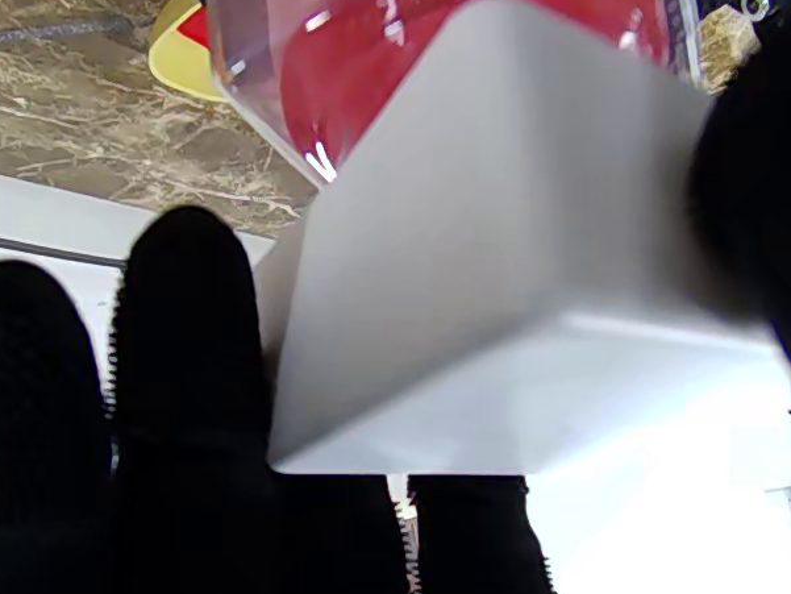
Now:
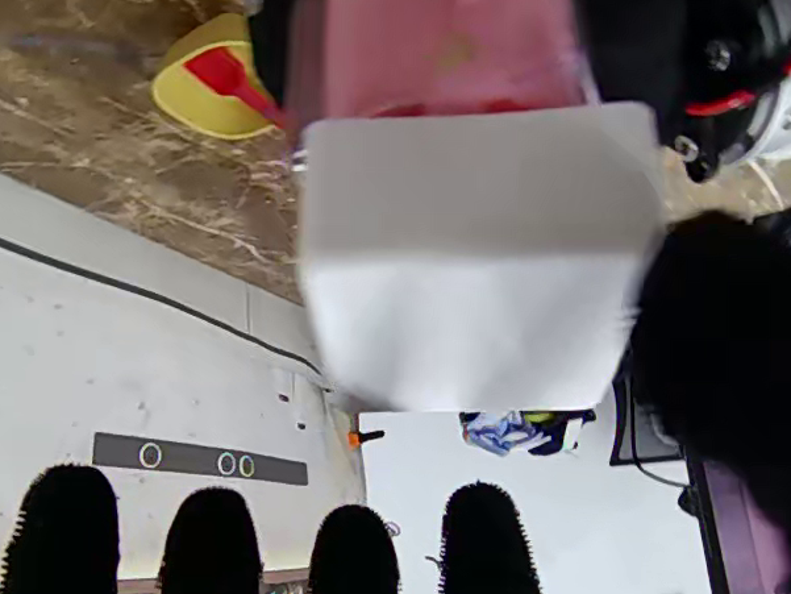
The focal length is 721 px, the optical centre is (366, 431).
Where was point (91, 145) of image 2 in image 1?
[101, 133]
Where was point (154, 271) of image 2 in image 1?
hidden
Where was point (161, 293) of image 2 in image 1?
hidden
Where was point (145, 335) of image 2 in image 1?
hidden
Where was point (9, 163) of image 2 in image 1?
[23, 168]
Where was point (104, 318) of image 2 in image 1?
hidden
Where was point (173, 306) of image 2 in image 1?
hidden
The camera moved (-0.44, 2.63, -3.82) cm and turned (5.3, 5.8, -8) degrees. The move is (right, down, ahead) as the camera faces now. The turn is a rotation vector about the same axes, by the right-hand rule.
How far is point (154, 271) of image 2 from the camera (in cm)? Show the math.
Same point in image 1: hidden, so can't triangulate
Depth by eye: about 82.9 cm
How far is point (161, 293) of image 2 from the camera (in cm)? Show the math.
Same point in image 1: hidden, so can't triangulate
Depth by eye: about 85.2 cm
